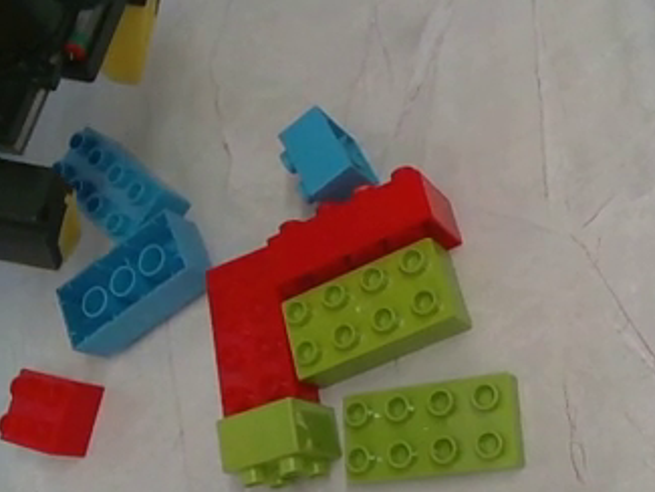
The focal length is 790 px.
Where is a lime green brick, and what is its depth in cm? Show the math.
Position in the image: (279, 442)
Endpoints: (222, 456), (334, 430)
Size in the image = sqrt((334 - 222)^2 + (456 - 430)^2) = 115 px
Actual size: about 4.0 cm
Distance from the camera = focal length * actual size / size in the image = 790 * 4.0 / 115 = 27.5 cm
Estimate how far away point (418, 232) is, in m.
0.28
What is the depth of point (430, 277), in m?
0.28
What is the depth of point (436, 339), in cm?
28.6
